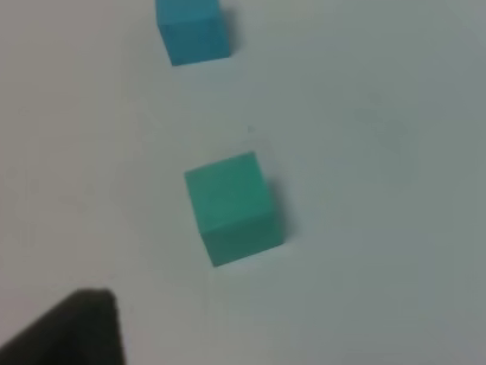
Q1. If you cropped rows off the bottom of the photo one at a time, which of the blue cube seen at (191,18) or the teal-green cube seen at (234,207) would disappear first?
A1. the teal-green cube

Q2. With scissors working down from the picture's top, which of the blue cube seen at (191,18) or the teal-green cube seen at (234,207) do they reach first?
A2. the blue cube

